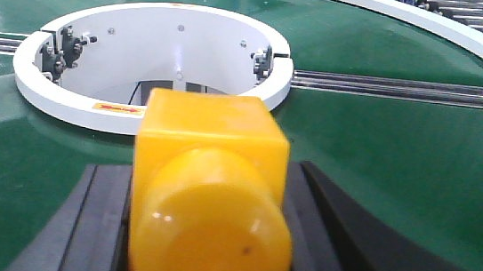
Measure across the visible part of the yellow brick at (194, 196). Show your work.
Actual size ≈ 3.3 cm
Endpoints: (131, 196), (283, 196)
Size in the image = 283 - 131 = 152 px
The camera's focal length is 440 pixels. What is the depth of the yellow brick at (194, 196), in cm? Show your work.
Depth = focal length * actual size / size in the image = 440 * 3.3 / 152 = 9.6 cm
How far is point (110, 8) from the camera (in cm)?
119.0
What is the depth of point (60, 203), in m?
0.558
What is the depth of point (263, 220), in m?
0.084
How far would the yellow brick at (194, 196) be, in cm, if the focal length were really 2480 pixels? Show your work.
Depth = focal length * actual size / size in the image = 2480 * 3.3 / 152 = 53.8 cm
